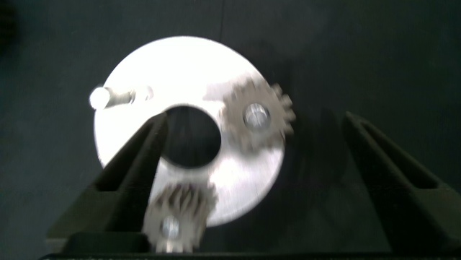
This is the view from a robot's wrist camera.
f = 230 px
The real width of the gear seen at (258, 114) is roughly 4.0cm.
The gear seen at (258, 114) appears at a camera distance of 13.6cm.
